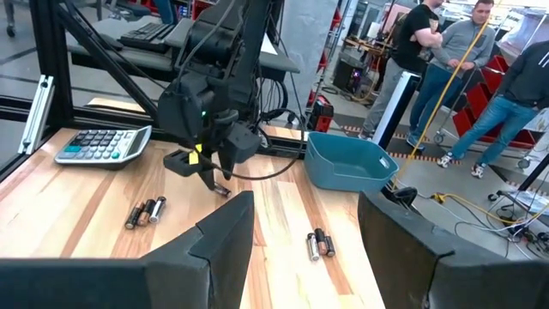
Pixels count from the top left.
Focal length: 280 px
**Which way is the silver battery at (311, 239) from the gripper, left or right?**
Pretty sure it's right.

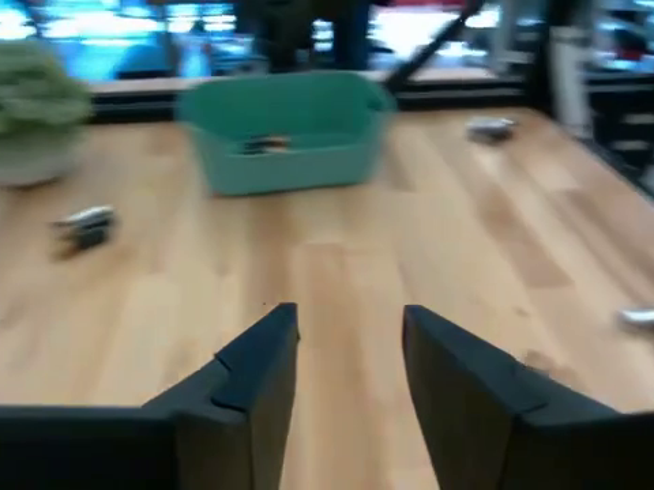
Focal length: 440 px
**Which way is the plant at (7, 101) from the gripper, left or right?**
Pretty sure it's left.

